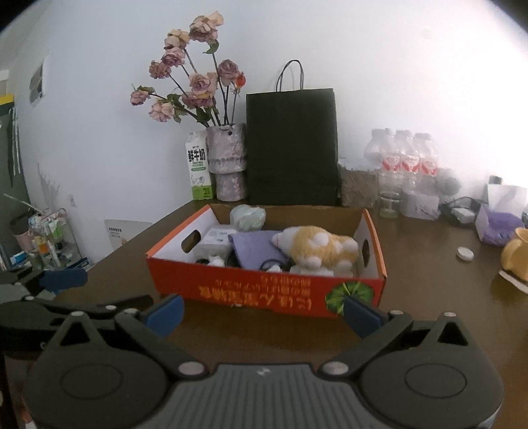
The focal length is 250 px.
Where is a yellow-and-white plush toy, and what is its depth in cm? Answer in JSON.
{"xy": [314, 249], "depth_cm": 32.4}
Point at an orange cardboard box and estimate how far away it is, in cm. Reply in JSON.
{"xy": [281, 292], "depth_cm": 29.6}
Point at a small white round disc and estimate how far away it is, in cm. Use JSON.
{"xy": [464, 253], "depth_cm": 38.0}
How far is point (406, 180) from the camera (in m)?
0.602
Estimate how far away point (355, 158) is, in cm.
66.8
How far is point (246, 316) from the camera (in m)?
0.319
